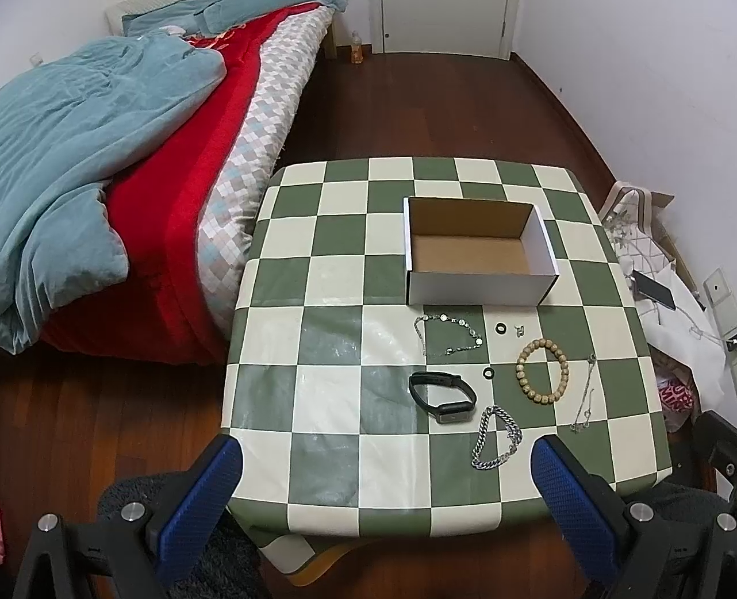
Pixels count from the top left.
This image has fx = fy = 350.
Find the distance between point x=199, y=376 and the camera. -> 857 millimeters.
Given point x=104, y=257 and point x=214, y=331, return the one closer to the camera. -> Point x=104, y=257.
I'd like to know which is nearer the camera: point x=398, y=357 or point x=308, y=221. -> Point x=398, y=357.
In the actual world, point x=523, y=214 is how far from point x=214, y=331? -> 524 millimeters.
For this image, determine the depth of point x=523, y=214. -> 433 millimeters.
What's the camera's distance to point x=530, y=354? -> 384 millimeters.
